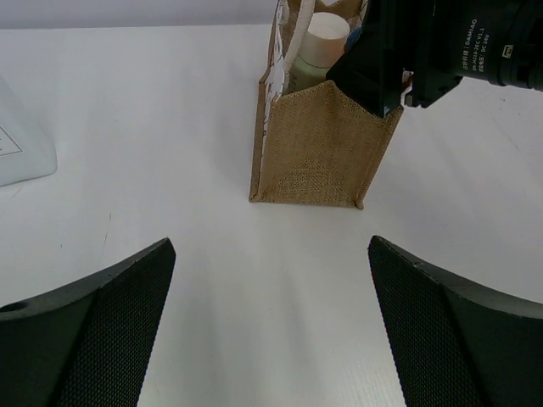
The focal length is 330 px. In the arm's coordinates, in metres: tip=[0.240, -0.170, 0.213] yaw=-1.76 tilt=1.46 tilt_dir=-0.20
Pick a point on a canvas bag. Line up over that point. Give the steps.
Canvas bag: pixel (321, 146)
Spot straight below the gripper: (254, 338)
Gap right in the picture ≈ 0.059 m
Gap up in the picture ≈ 0.168 m
Picture right, in the arm's axes = (cos(yaw), sin(yaw)) = (cos(-1.76), sin(-1.76)) = (-0.188, -0.982)
Picture up, in the arm's axes = (-sin(yaw), cos(yaw)) = (0.982, -0.188)
Move = gap right · picture right + gap up · picture up = 0.059 · (-0.188, -0.982) + 0.168 · (0.982, -0.188) = (0.154, -0.090) m
Goal = tip + move = (0.240, -0.170) + (0.154, -0.090) = (0.394, -0.260) m
Distance to move = √(0.154² + (-0.090)²) = 0.178 m
Already lined up (within 0.02 m)? 0.178 ≥ 0.02, so no
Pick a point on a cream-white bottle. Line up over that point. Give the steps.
Cream-white bottle: pixel (323, 44)
Spot straight below the gripper: (254, 338)
Gap right in the picture ≈ 0.056 m
Gap up in the picture ≈ 0.245 m
Picture right, in the arm's axes = (cos(yaw), sin(yaw)) = (cos(-1.76), sin(-1.76)) = (-0.188, -0.982)
Picture up, in the arm's axes = (-sin(yaw), cos(yaw)) = (0.982, -0.188)
Move = gap right · picture right + gap up · picture up = 0.056 · (-0.188, -0.982) + 0.245 · (0.982, -0.188) = (0.230, -0.101) m
Goal = tip + move = (0.240, -0.170) + (0.230, -0.101) = (0.470, -0.271) m
Distance to move = √(0.230² + (-0.101)²) = 0.251 m
Already lined up (within 0.02 m)? 0.251 ≥ 0.02, so no
